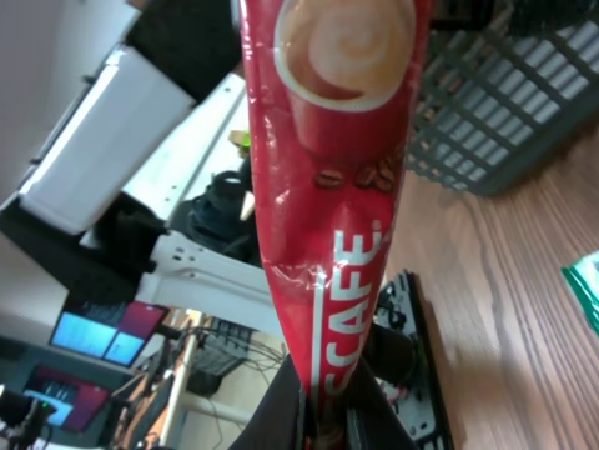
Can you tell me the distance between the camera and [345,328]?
0.069 metres

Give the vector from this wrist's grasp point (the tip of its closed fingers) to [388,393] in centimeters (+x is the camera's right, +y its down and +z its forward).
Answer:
(10.9, 18.2, 42.0)

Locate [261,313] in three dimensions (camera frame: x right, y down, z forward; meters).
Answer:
(-0.038, 0.090, 0.416)

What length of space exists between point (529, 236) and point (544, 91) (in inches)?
6.48

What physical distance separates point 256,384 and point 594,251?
2.757 metres

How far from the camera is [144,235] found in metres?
0.399

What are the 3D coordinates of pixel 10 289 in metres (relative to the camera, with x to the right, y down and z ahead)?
(-2.367, 0.529, 3.467)

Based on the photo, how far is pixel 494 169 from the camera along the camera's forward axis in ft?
1.656

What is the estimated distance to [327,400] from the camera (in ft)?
0.251

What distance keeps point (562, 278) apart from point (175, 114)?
39.7 centimetres

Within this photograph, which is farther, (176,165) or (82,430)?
(176,165)

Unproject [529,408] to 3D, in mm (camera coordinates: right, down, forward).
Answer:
(221, 176, 372)

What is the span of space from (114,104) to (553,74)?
429 millimetres

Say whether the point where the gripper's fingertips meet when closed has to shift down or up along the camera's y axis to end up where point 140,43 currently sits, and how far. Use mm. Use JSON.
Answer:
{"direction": "up", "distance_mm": 146}

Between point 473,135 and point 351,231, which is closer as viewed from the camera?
point 351,231

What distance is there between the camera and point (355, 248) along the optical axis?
6.3 cm

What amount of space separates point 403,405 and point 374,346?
0.085 meters

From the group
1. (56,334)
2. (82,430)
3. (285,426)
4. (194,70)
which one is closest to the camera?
(285,426)

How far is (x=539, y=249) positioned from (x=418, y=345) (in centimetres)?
19.0

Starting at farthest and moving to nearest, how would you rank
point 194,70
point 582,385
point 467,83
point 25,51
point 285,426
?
point 25,51
point 467,83
point 582,385
point 194,70
point 285,426

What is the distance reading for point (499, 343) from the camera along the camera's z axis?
1.416ft

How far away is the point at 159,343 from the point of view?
1985 mm

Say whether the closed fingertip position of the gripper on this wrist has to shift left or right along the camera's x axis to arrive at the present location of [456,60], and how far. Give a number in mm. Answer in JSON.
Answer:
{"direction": "right", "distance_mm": 156}

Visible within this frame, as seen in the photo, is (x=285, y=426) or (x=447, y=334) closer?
(x=285, y=426)

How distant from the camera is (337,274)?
0.065 m

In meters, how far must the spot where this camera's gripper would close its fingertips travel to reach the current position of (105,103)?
0.256

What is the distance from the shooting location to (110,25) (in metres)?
2.558
